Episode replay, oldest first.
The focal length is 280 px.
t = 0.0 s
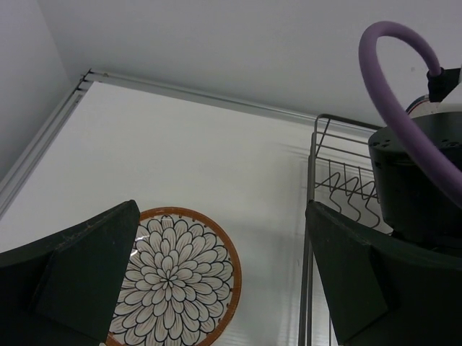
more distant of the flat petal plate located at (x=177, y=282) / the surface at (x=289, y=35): the surface at (x=289, y=35)
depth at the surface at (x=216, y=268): 41 centimeters
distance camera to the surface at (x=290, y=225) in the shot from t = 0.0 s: 48 centimeters
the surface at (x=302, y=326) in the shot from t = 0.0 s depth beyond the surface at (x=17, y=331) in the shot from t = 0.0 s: 32 centimeters
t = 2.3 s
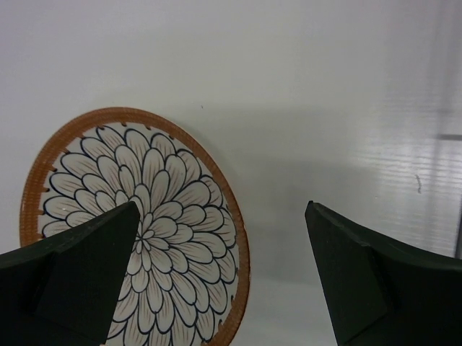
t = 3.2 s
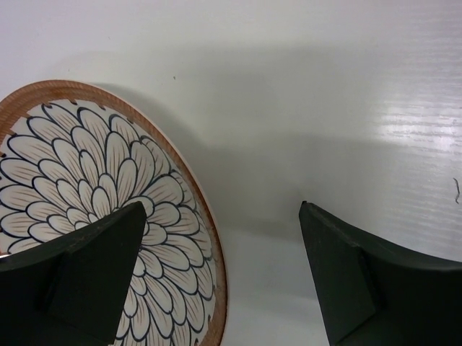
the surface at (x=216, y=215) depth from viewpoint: 17 centimeters
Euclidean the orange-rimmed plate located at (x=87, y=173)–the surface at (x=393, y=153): 18 centimeters
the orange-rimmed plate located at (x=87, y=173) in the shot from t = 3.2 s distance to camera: 19 centimeters
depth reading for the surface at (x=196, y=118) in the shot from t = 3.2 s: 16 centimeters
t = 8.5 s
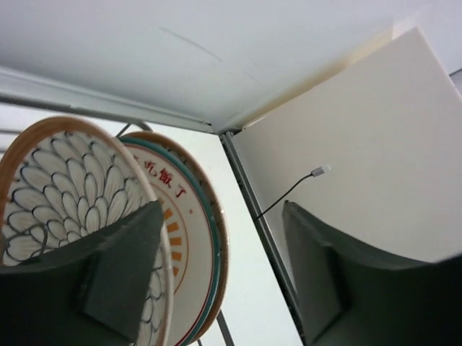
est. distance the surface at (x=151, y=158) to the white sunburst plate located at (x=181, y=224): 6 centimeters
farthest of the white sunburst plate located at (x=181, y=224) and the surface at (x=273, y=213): the surface at (x=273, y=213)
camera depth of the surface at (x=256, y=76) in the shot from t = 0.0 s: 62 centimeters
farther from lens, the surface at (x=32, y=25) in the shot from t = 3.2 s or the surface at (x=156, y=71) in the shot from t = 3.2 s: the surface at (x=32, y=25) in the shot from t = 3.2 s
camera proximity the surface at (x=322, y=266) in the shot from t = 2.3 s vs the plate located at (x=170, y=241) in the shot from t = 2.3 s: the surface at (x=322, y=266) in the shot from t = 2.3 s
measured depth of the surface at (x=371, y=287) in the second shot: 8 centimeters
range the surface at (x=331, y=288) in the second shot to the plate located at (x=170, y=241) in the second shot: 14 centimeters
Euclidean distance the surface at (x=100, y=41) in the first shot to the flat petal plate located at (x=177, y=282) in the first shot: 52 centimeters
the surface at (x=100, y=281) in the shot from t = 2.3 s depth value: 11 centimeters
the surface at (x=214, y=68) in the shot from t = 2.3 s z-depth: 21 centimeters
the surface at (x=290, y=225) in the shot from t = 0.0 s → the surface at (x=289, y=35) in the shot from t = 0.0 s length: 36 centimeters
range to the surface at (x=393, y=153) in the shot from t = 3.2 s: 13 centimeters
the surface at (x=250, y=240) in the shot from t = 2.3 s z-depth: 20 centimeters
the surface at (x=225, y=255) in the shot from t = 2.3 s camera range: 20 centimeters
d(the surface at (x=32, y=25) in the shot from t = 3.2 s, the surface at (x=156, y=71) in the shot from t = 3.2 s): 11 centimeters
